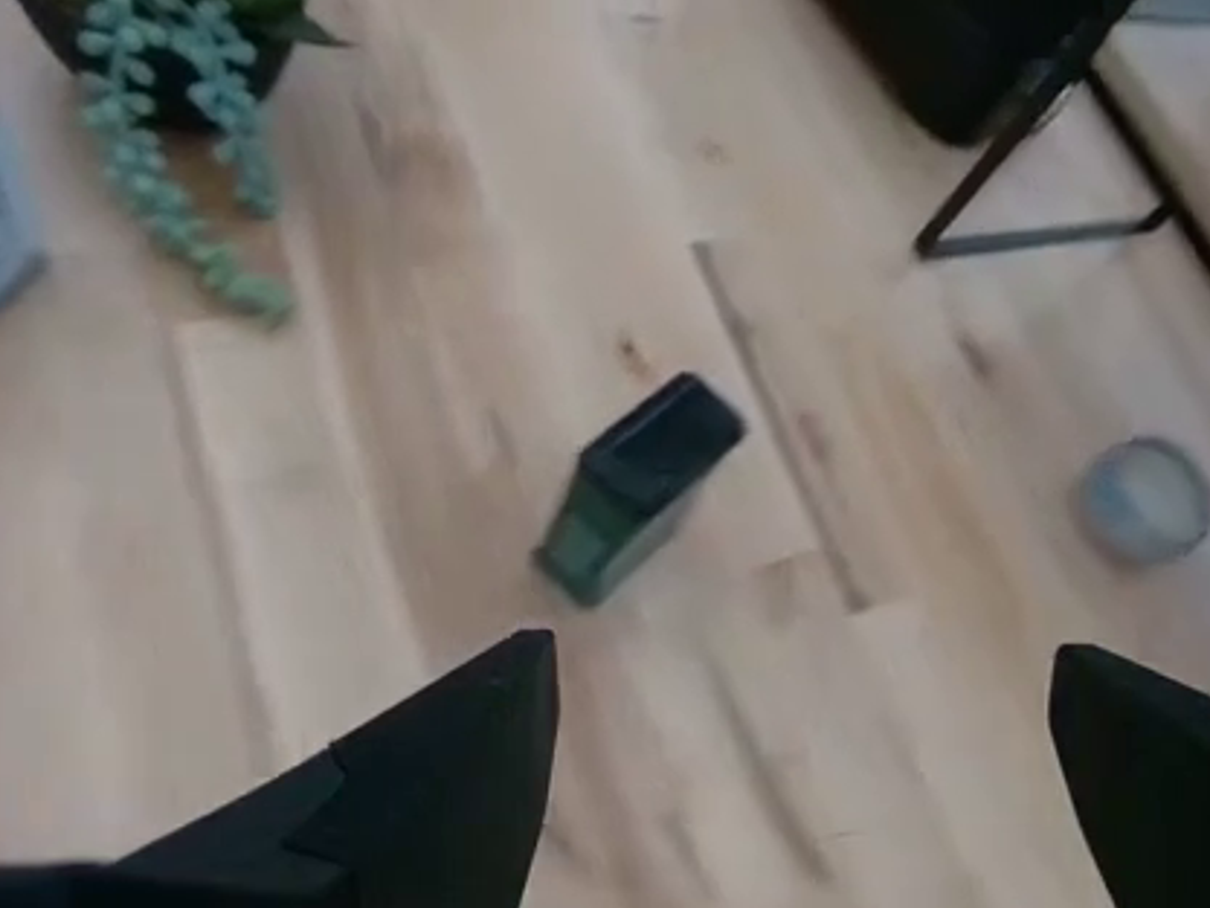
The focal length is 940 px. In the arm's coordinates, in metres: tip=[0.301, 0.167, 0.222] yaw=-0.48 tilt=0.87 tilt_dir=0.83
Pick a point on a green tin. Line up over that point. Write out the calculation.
Green tin: pixel (639, 488)
Going straight down, the gripper lands at: (547, 884)
Offset right in the image ≈ 0.009 m
Offset up in the image ≈ 0.106 m
Image right, in the arm's axes = (cos(yaw), sin(yaw)) = (cos(-0.48), sin(-0.48)) = (0.887, -0.462)
Image up, in the arm's axes = (-sin(yaw), cos(yaw)) = (0.462, 0.887)
Move = offset right * image right + offset up * image up = 0.009 * (0.887, -0.462) + 0.106 * (0.462, 0.887) = (0.057, 0.090) m
Target = tip + move = (0.301, 0.167) + (0.057, 0.090) = (0.358, 0.257) m
Length of the move = sqrt(0.057^2 + 0.090^2) = 0.107 m
Lined up before moving (within 0.02 m)? 0.107 >= 0.02, so no
